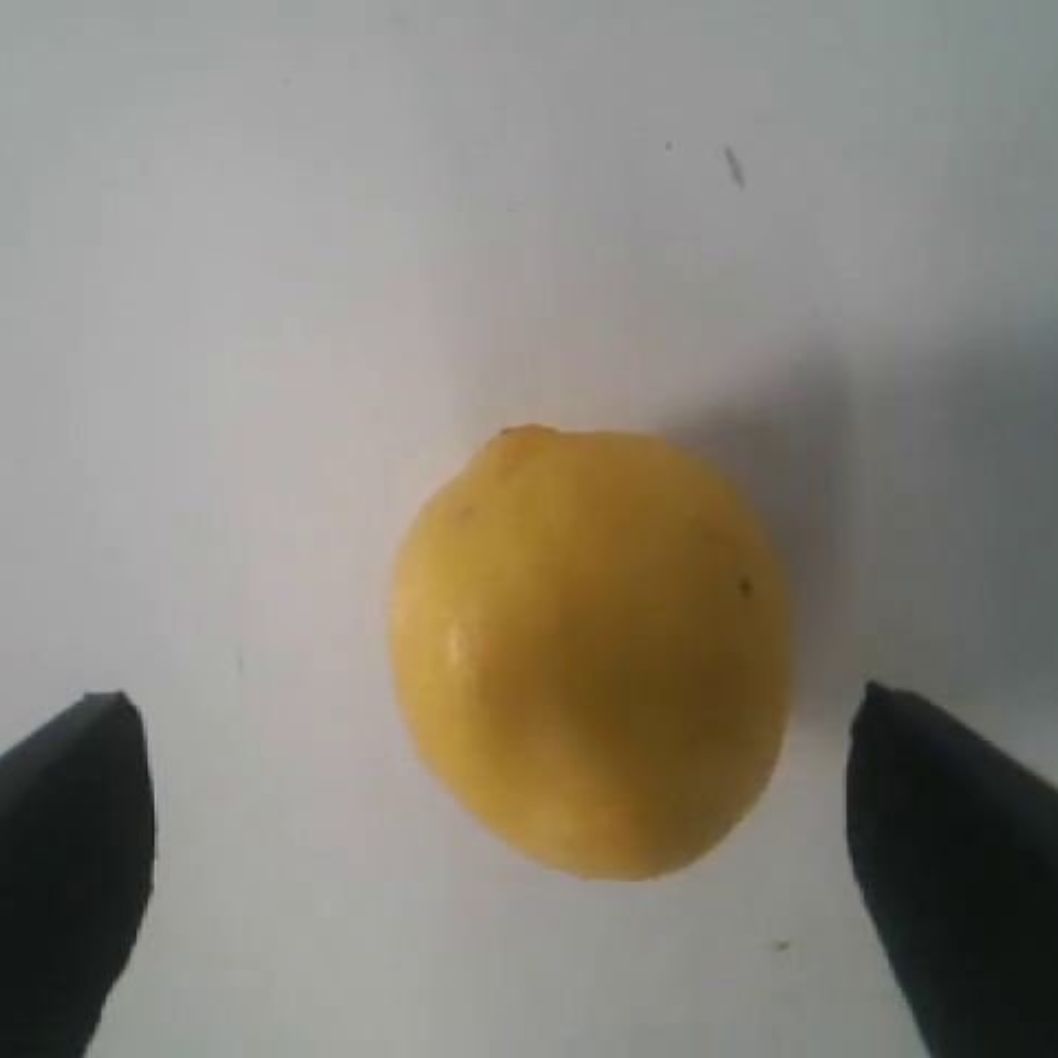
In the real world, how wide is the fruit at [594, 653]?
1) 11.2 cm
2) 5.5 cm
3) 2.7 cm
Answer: 2
